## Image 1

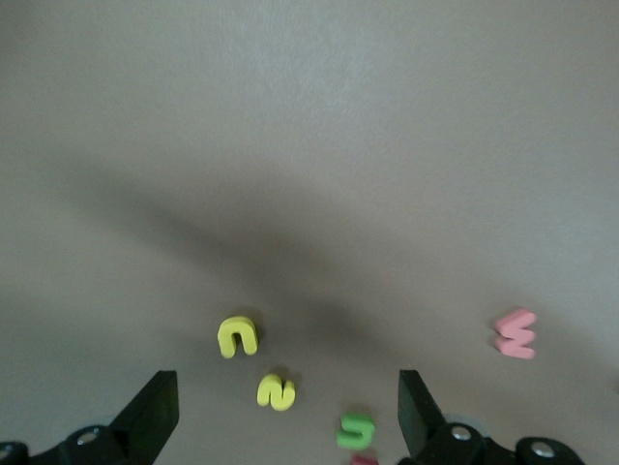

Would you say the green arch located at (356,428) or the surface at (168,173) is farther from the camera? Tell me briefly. The green arch located at (356,428) is more distant.
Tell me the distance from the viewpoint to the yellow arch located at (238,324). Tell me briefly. Somewhere near 23.6 centimeters.
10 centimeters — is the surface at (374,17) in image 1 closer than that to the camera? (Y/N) N
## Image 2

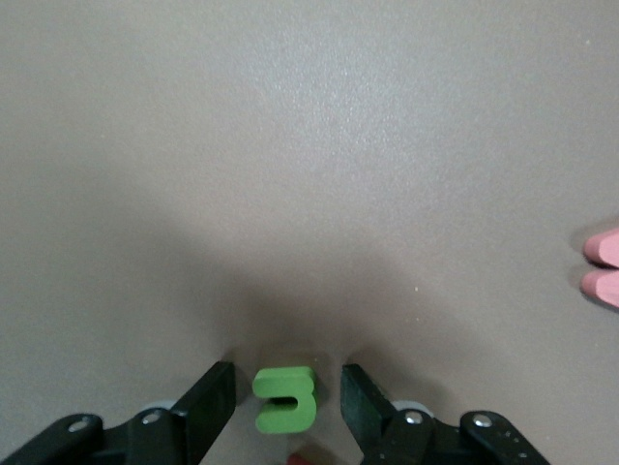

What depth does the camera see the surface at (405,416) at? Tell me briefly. The depth is 11.2 centimeters.
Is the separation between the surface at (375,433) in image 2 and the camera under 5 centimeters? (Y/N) N
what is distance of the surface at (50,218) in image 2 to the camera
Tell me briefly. Roughly 15.1 centimeters.
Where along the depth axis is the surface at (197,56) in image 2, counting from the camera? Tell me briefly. The camera is 14.3 centimeters from the surface at (197,56) in image 2.
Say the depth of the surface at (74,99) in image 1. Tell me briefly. Its depth is about 19.8 centimeters.
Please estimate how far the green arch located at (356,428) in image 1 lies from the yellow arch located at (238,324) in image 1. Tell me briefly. 11.5 centimeters or so.
